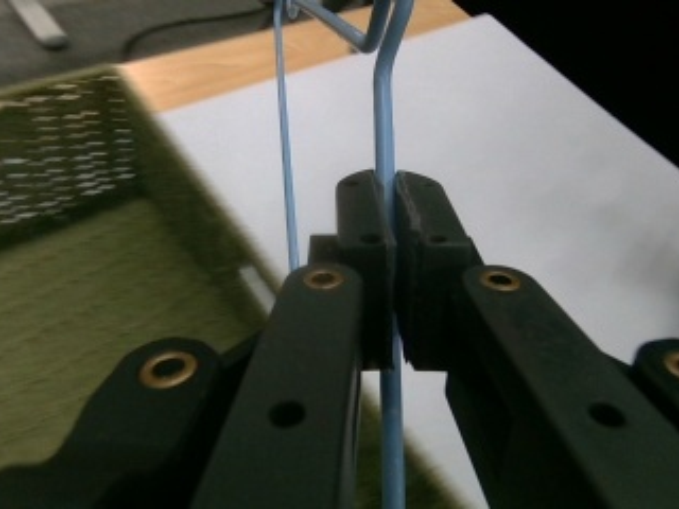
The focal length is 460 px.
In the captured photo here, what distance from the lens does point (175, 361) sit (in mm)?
66

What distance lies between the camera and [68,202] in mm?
351

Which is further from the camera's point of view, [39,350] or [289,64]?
[289,64]

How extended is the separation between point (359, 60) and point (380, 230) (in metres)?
0.54

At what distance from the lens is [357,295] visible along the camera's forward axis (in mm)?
75

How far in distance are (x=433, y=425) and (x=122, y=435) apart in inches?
12.20

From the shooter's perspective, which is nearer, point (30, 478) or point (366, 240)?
point (30, 478)

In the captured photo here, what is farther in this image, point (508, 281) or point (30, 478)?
point (508, 281)

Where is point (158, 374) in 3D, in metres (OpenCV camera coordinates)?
(-0.025, 0.017, 0.065)

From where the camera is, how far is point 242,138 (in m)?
0.44

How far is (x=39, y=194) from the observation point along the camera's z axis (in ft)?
1.08

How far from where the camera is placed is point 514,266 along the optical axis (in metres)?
0.44

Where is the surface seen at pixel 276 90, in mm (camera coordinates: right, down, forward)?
(-67, -179, 500)

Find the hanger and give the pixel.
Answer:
[283, 136]

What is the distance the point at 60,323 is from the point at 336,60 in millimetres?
421

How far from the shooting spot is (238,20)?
70.06 inches

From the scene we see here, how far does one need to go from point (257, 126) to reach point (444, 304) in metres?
0.41

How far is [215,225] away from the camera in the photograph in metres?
0.28
